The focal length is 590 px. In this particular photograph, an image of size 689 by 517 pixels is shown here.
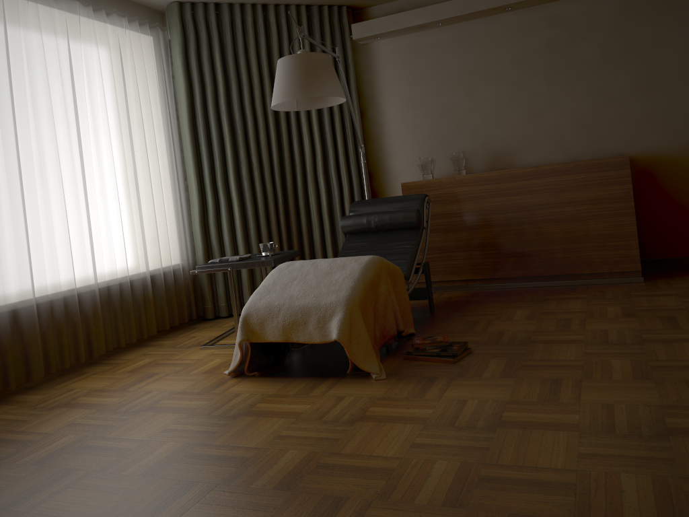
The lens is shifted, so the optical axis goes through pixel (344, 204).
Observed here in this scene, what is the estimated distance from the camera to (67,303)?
3.54 m

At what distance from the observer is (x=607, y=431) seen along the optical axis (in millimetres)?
1906

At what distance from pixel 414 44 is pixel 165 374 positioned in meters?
3.38

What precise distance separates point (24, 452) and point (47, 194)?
1601mm

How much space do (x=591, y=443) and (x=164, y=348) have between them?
2.80m

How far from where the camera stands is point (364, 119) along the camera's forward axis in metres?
5.35

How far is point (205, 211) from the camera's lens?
4.69 m

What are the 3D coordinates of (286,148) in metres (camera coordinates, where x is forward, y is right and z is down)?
(4.91, -0.48, -0.47)

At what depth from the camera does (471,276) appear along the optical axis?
462 centimetres

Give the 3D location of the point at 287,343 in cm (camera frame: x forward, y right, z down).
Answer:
(326, -31, 76)

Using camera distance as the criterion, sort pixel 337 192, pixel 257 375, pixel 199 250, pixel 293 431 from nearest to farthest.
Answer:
pixel 293 431, pixel 257 375, pixel 199 250, pixel 337 192

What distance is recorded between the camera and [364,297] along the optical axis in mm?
2887

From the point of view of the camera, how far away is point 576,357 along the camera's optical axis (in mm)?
2685

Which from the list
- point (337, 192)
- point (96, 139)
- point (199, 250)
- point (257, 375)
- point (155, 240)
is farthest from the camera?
point (337, 192)

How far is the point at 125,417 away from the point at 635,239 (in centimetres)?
344

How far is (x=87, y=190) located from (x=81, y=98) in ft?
1.91

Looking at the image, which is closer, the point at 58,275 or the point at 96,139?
the point at 58,275

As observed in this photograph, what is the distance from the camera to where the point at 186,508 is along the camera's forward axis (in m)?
1.73

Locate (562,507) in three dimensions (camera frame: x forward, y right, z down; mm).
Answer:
(1511, 553, 768)

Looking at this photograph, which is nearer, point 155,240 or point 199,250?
point 155,240

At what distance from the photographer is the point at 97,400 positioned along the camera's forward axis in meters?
2.90

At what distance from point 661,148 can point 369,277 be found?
9.16 ft

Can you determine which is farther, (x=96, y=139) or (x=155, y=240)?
(x=155, y=240)
